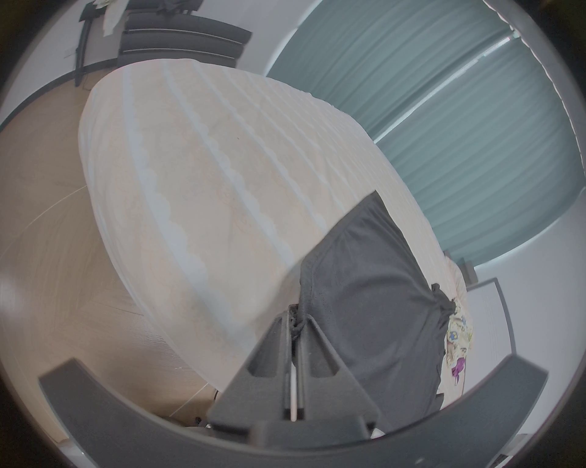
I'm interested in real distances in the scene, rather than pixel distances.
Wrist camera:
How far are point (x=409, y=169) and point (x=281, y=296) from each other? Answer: 170.7 centimeters
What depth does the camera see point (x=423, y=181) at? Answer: 120.4 centimeters
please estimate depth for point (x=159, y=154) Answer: 11.3 centimeters
